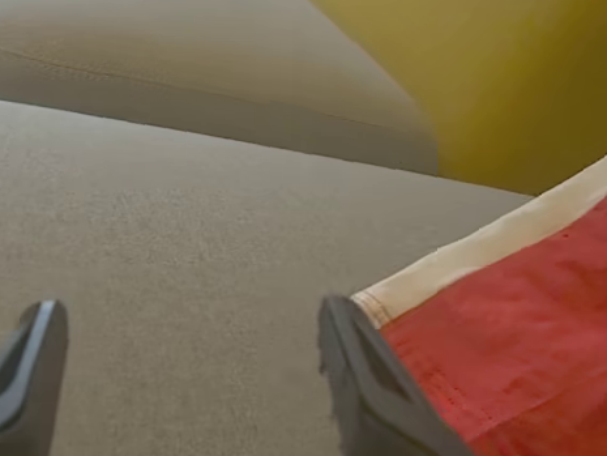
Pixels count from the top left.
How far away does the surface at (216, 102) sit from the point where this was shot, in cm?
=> 62.8 cm
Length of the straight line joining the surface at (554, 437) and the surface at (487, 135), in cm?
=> 59.2 cm
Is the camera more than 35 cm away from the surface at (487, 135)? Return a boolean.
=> true
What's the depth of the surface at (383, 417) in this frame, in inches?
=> 3.2 in
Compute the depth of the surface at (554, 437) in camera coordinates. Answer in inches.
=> 9.4 in
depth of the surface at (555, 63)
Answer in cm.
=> 74.4 cm
